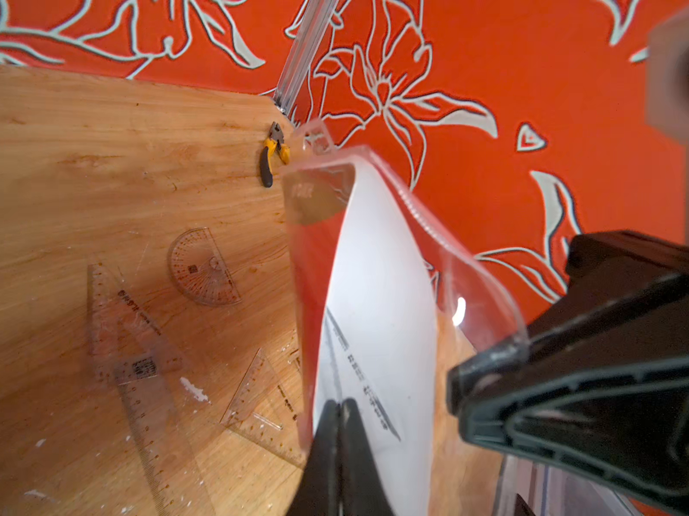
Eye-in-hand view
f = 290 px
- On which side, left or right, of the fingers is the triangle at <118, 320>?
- Left
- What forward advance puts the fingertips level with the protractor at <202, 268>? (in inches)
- 8.3 in
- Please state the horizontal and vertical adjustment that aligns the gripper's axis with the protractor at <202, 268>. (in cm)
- 14.8 cm to the left, 7.1 cm down
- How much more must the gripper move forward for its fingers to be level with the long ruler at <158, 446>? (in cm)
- 6.7 cm
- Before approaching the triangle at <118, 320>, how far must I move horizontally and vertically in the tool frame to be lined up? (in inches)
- 7.4 in to the left, 2.9 in down
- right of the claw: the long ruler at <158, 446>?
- No
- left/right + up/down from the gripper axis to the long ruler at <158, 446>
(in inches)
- 5.3 in to the left, 5.2 in down
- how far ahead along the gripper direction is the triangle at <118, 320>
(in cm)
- 13.2 cm
